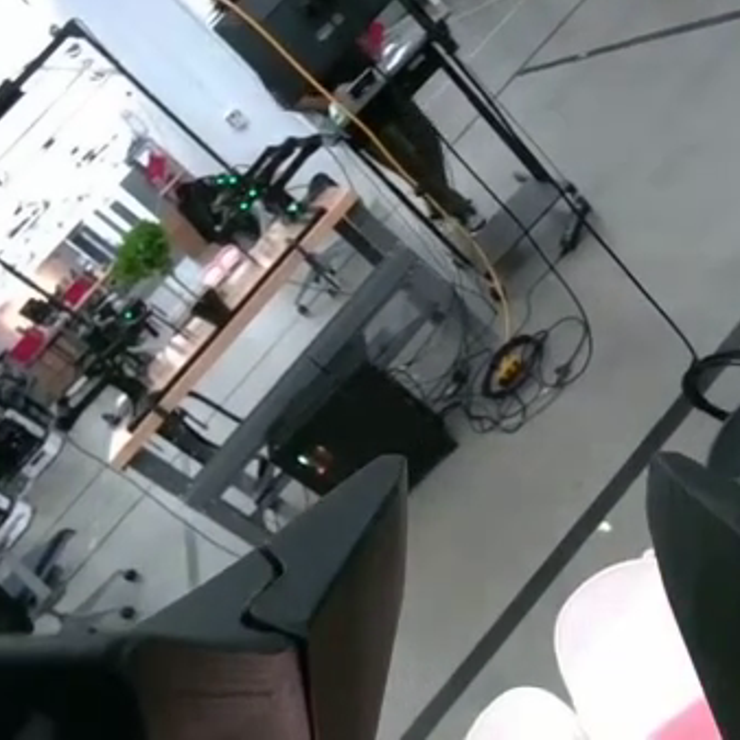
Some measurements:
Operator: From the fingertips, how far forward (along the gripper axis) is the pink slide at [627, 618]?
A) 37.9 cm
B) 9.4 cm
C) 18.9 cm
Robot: C)
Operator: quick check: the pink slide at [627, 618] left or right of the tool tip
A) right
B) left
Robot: A)
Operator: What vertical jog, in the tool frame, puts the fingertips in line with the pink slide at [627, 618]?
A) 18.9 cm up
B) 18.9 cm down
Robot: B)
